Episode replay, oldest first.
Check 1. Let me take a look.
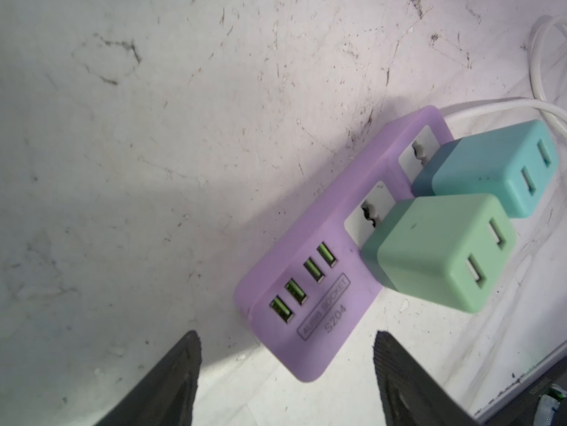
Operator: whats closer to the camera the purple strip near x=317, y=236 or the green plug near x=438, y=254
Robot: green plug
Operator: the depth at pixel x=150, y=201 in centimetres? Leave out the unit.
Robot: 11.5
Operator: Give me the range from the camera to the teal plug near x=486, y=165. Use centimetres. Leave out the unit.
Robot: 10.4
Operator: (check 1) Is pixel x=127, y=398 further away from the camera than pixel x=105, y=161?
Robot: No
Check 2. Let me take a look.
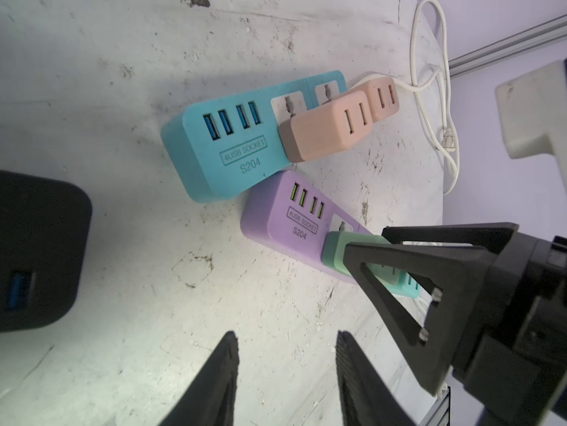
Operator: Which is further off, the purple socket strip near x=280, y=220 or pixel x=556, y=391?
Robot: purple socket strip near x=280, y=220
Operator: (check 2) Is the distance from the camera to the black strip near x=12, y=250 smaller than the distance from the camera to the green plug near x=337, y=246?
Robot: Yes
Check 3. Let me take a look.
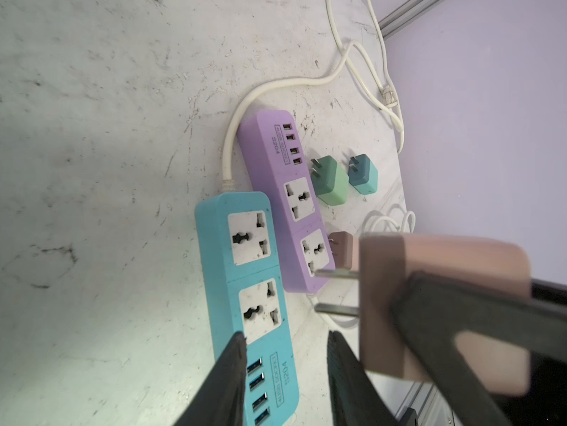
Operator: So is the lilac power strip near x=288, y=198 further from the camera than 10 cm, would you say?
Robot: Yes
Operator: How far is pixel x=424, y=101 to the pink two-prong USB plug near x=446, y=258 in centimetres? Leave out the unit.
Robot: 61.5
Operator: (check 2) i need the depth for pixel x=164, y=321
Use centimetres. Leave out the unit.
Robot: 14.1
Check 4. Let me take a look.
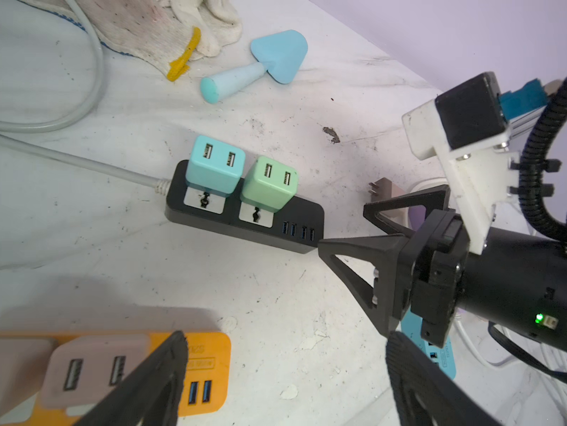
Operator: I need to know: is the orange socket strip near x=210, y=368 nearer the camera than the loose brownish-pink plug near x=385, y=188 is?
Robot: Yes
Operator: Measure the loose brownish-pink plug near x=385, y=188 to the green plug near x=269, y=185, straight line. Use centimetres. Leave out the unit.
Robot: 21.2
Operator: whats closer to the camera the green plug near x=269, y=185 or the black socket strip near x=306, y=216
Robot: green plug
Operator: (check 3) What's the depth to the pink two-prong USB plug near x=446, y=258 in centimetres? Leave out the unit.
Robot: 6.8
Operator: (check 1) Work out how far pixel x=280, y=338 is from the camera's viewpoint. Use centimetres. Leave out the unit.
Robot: 10.7
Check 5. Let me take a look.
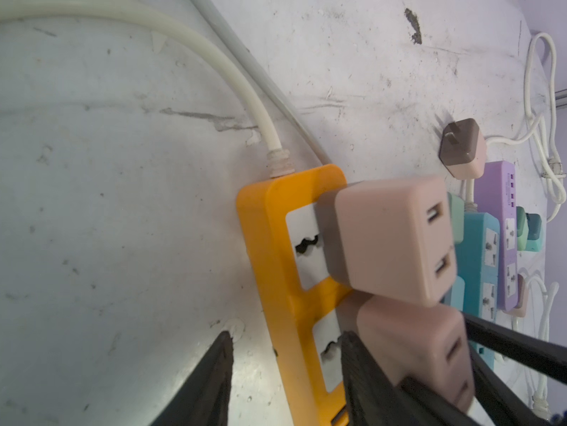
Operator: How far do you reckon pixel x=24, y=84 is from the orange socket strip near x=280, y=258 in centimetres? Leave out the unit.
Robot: 10.5
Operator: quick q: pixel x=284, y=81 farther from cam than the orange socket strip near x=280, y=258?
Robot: Yes
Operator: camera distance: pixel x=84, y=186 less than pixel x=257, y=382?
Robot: Yes
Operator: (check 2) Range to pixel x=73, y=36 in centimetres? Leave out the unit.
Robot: 11.4
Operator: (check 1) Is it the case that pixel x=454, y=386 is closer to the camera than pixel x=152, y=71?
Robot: No
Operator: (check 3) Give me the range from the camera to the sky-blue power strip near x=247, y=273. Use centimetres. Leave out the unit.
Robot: 17.0
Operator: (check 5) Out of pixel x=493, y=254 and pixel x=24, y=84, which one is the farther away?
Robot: pixel x=493, y=254
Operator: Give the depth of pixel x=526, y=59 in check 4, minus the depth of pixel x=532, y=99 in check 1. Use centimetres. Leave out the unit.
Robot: 30.8
